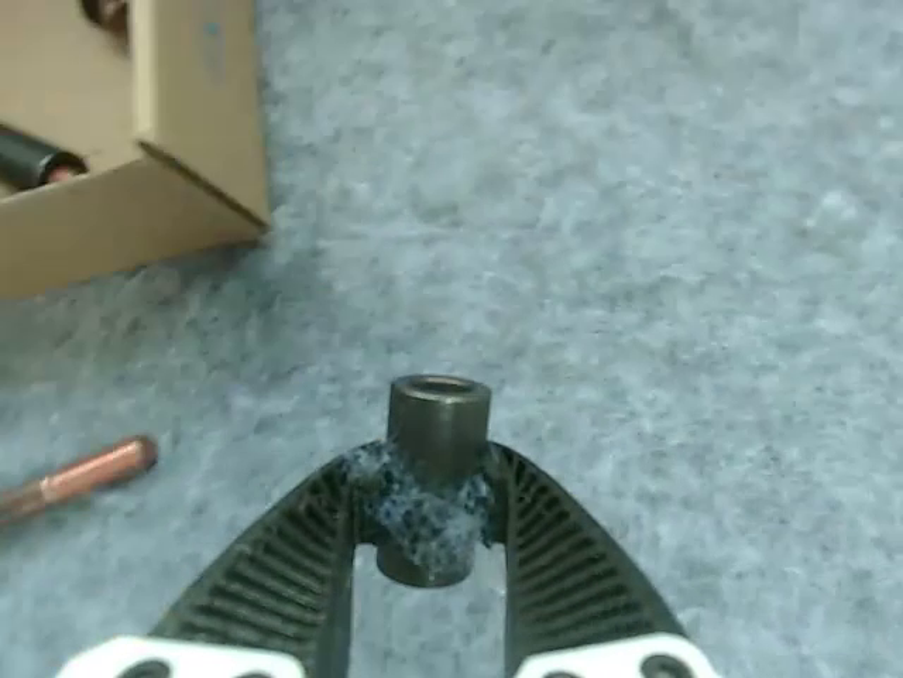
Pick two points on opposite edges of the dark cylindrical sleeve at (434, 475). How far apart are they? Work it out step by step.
Physical size ≈ 3.5 cm
Edge pixels: (426, 586), (443, 377)
Size in the image = √((443 − 426)² + (586 − 377)²) = 210 px
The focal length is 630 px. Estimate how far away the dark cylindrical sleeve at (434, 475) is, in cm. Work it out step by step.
Distance = focal length × physical size ÷ size in the image = 630 × 3.5 ÷ 210 = 10.5 cm
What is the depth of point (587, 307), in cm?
16.3
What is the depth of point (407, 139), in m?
0.18
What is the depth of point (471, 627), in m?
0.15
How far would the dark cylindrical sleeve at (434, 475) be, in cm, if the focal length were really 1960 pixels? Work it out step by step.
Distance = focal length × physical size ÷ size in the image = 1960 × 3.5 ÷ 210 = 32.7 cm
